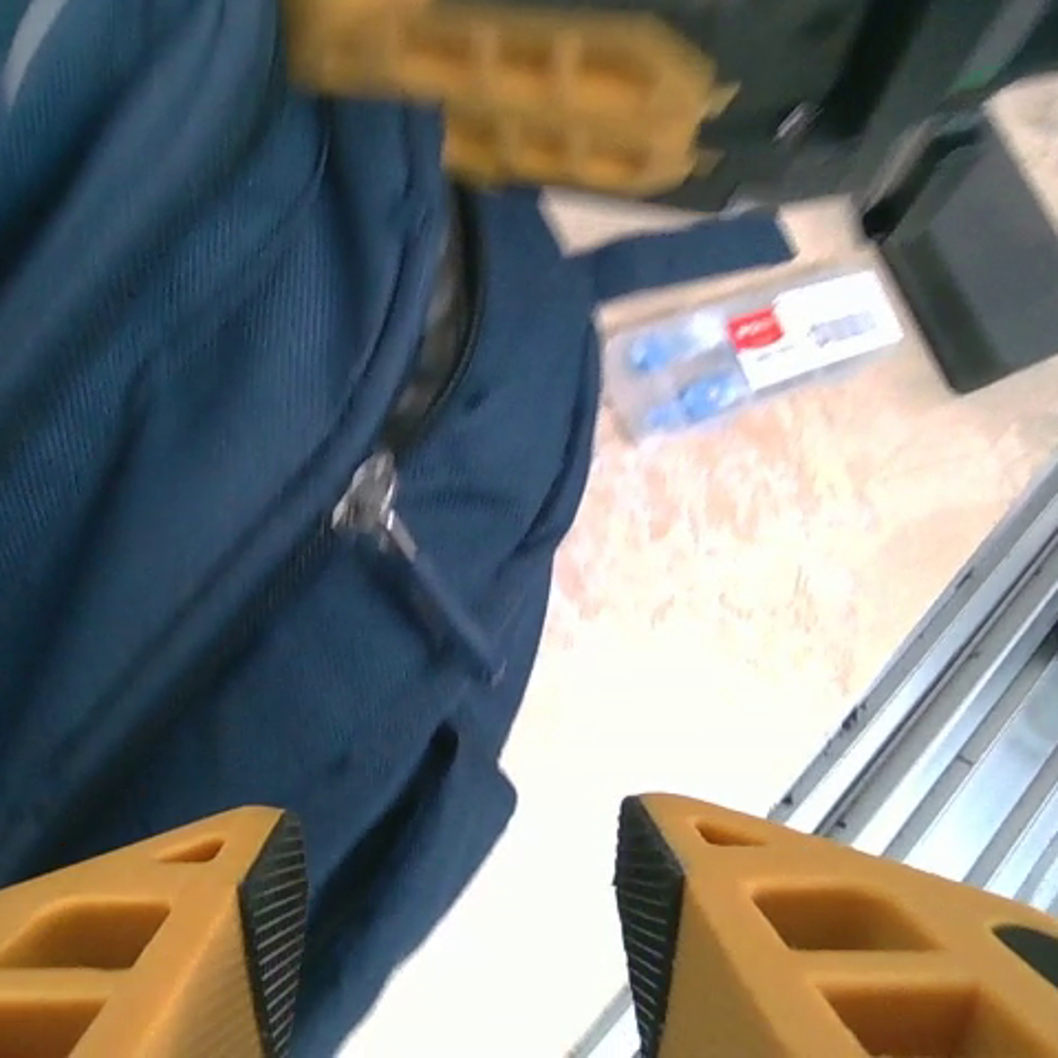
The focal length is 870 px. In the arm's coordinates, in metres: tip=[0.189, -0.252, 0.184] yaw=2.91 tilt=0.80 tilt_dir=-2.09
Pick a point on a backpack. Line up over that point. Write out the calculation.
Backpack: at (309, 408)
Where the gripper would land: (298, 812)
Gap right in the picture ≈ -0.017 m
Gap up in the picture ≈ 0.057 m
Picture right, in the arm's axes = (cos(yaw), sin(yaw)) = (cos(2.91), sin(2.91)) = (-0.973, 0.230)
Picture up, in the arm's axes = (-sin(yaw), cos(yaw)) = (-0.230, -0.973)
Move = gap right × picture right + gap up × picture up = -0.017 × (-0.973, 0.230) + 0.057 × (-0.230, -0.973) = (0.003, -0.059) m
Goal = tip + move = (0.189, -0.252) + (0.003, -0.059) = (0.192, -0.311) m
Distance to move = √(0.003² + (-0.059)²) = 0.059 m
Lined up before the move (within 0.02 m)? 0.059 ≥ 0.02, so no
